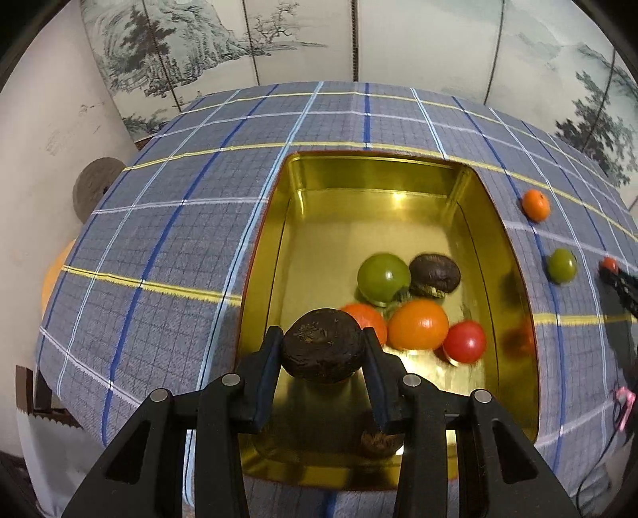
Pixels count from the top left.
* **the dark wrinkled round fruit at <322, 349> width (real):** 0.035 metres
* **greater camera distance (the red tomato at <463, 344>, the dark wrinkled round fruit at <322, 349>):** The red tomato
